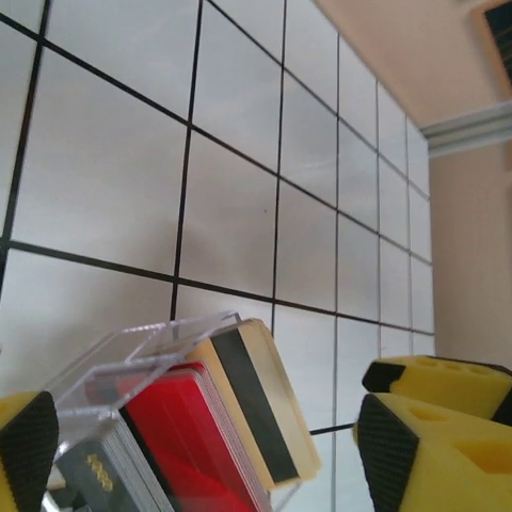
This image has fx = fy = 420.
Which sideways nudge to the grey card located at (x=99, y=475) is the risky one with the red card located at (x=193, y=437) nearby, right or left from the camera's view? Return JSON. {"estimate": "right"}
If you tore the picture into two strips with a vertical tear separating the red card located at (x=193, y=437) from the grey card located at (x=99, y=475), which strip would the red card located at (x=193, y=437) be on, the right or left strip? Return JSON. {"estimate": "right"}
